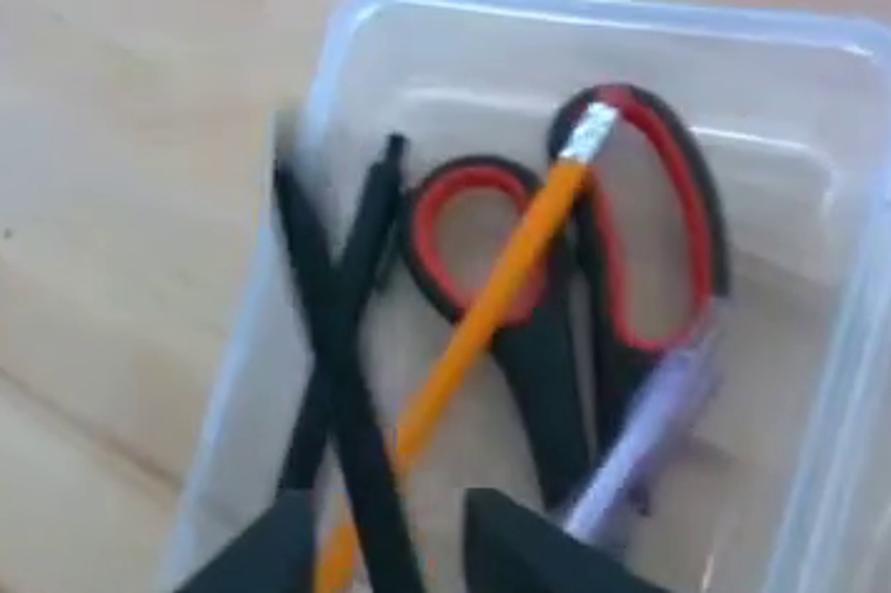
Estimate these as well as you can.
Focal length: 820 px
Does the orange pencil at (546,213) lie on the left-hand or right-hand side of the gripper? right
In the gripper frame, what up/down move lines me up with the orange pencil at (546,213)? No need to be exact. up: 0.03 m
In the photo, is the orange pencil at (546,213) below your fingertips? no
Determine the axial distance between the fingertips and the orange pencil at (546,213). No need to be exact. 0.10 m
